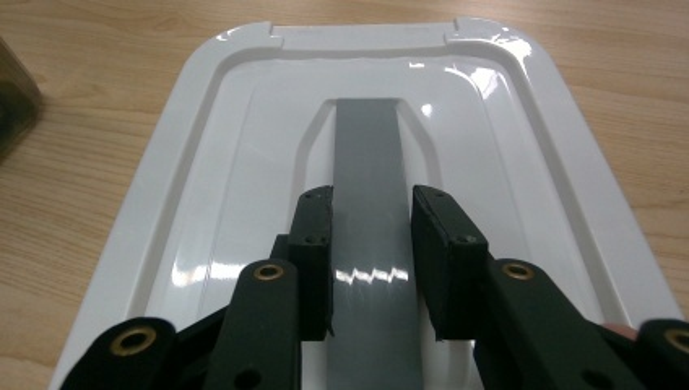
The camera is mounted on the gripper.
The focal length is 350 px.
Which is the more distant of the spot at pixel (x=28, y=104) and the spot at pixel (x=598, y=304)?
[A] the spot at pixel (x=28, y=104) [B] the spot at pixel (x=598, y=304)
A
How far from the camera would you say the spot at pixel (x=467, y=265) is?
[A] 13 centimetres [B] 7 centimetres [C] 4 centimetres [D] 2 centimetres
B
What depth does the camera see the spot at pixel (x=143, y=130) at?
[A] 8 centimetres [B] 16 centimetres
B
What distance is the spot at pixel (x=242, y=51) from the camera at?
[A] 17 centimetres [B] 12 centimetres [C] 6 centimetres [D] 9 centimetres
A
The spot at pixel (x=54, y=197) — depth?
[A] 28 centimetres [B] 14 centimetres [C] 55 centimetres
B
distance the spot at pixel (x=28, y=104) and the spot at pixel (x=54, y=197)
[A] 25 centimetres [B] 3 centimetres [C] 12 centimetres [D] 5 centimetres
D
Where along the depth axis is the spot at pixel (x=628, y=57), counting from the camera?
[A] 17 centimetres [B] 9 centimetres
A
